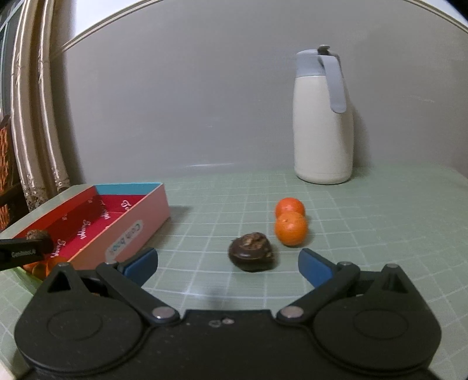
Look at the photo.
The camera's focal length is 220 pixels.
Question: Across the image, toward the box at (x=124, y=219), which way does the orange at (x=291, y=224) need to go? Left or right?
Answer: left

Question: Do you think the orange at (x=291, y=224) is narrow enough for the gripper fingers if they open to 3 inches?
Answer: Yep

